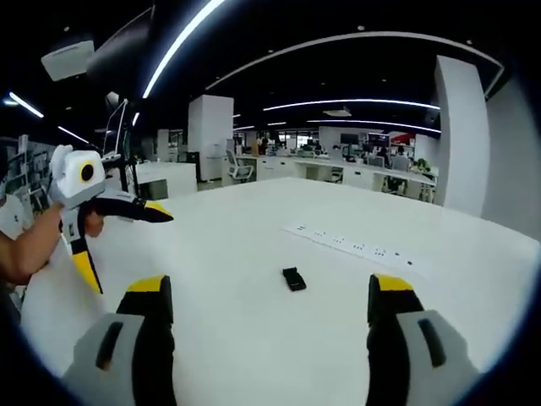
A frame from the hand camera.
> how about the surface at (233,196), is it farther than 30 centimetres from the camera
Yes
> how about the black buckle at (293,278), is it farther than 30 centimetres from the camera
No
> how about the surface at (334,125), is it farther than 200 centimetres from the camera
Yes
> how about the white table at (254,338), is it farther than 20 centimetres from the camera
No
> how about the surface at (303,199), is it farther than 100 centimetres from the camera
No
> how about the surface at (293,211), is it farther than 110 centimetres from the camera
No
